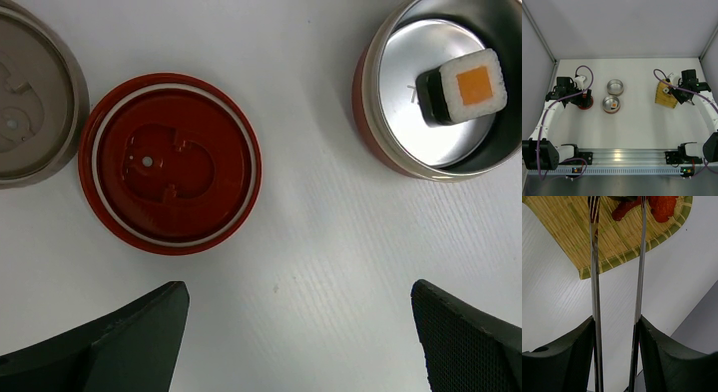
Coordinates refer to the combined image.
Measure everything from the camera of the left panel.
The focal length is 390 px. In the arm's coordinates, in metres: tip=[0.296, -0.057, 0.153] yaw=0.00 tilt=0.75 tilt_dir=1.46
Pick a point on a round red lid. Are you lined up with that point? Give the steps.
Round red lid: at (170, 161)
Where the gripper would land if it went straight down: (279, 243)
Error right in the image ≈ -0.074 m
Error up in the image ≈ 0.059 m
Image right, in the arm's axes = (cos(yaw), sin(yaw)) = (cos(0.00), sin(0.00)) = (1.000, 0.000)
Image up, in the arm's axes = (-sin(yaw), cos(yaw)) = (0.000, 1.000)
Move = error right × image right + error up × image up = -0.074 × (1.000, 0.000) + 0.059 × (0.000, 1.000) = (-0.074, 0.059) m
Goal = tip + move = (0.296, -0.057) + (-0.074, 0.059) = (0.222, 0.002) m
Length of the move = √((-0.074)² + 0.059²) = 0.095 m
Lined up (within 0.02 m)? 0.095 ≥ 0.02, so no
